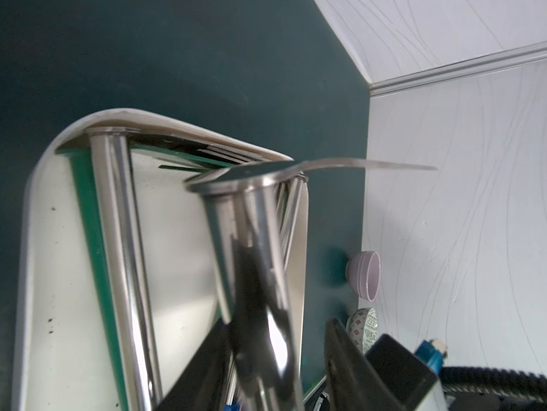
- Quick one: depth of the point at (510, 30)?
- From the viewpoint of this photo, the point at (510, 30) is 47.5 centimeters away.
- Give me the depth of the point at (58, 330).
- Measured from the camera, the point at (58, 330) is 17.6 centimeters away.
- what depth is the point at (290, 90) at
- The point at (290, 90) has a depth from the camera of 38.1 centimeters.
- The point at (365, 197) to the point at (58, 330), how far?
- The real-world distance between the point at (365, 197) and the point at (58, 330) is approximately 73.7 centimeters.
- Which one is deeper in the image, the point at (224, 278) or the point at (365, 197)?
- Comparing the point at (224, 278) and the point at (365, 197), the more distant object is the point at (365, 197).
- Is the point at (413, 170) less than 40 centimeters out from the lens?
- No
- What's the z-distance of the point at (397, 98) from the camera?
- In camera coordinates, the point at (397, 98) has a depth of 70.2 centimeters.
